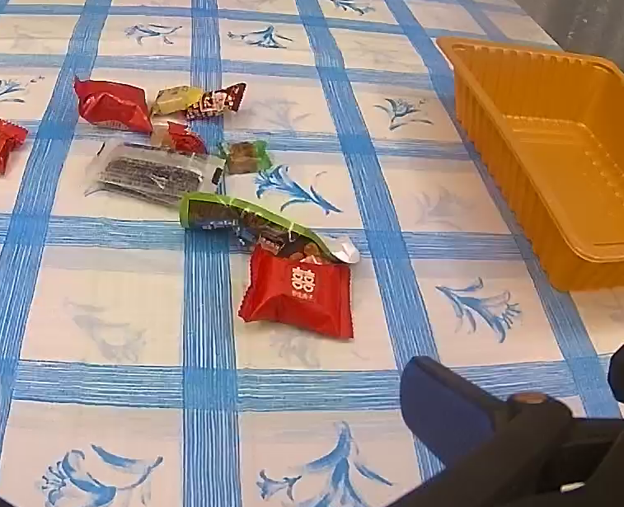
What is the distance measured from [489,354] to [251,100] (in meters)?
0.28

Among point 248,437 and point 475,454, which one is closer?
point 475,454

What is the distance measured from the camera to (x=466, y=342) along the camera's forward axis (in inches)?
14.02

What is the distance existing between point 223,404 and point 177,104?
0.25m

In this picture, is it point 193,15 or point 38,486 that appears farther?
point 193,15

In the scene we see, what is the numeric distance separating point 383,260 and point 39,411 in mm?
225

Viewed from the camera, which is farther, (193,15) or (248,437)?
(193,15)

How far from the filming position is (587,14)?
3.698ft

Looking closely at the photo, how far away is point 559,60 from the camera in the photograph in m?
0.53

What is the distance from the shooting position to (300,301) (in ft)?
1.08

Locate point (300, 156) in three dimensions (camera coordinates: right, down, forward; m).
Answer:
(-0.008, -0.072, 0.454)

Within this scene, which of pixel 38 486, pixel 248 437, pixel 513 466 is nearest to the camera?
pixel 513 466

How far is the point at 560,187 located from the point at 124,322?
363 mm

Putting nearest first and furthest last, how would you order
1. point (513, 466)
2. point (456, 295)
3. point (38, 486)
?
point (513, 466) → point (38, 486) → point (456, 295)

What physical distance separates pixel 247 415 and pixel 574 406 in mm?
191

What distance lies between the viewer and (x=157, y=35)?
0.55 meters

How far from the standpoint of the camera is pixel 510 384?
13.39 inches

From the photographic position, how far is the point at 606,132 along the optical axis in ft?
1.79

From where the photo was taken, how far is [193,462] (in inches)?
10.84

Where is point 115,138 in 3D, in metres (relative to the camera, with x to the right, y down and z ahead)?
(-0.143, -0.085, 0.431)

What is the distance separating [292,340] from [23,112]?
0.928ft

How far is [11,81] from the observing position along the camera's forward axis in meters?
0.46

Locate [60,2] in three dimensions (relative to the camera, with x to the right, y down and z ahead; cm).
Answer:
(-25.9, -26.5, 57.2)
